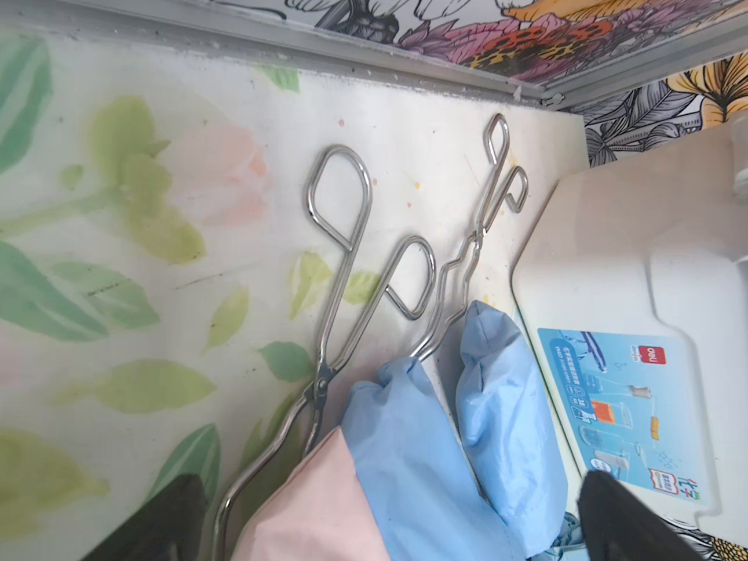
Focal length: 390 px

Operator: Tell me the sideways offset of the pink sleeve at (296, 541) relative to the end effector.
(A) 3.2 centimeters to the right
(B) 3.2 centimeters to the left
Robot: B
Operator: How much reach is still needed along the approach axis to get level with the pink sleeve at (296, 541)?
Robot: 1.3 centimeters
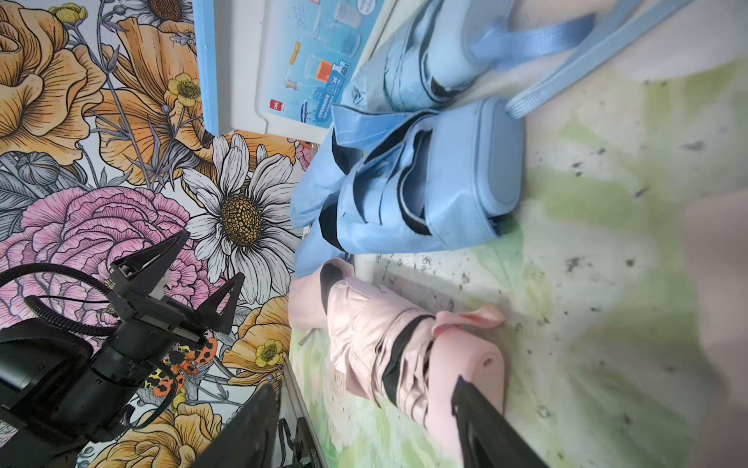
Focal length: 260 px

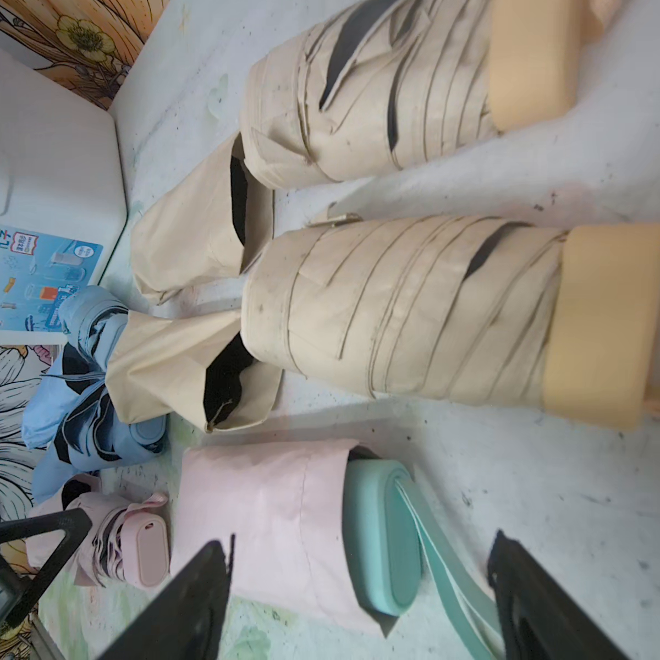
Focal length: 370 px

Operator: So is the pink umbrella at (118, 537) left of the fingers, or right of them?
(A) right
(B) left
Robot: B
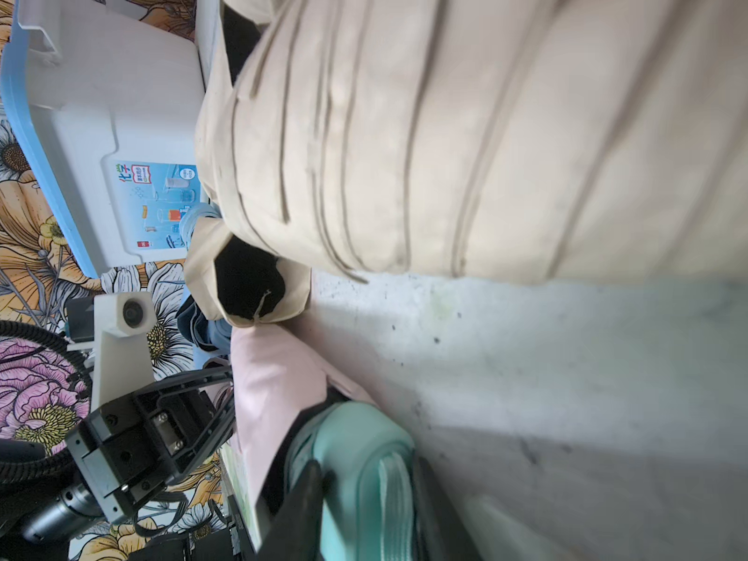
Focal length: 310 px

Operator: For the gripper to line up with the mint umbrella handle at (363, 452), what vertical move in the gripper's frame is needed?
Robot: 1.4 centimeters up
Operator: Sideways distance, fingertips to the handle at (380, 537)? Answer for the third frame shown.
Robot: 0.6 centimeters to the right
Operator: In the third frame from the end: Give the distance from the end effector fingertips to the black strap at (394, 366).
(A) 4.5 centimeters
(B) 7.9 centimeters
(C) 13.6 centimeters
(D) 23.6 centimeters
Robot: A
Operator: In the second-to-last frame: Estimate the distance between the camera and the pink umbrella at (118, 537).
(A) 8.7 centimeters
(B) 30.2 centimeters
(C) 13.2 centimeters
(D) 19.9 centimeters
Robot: B
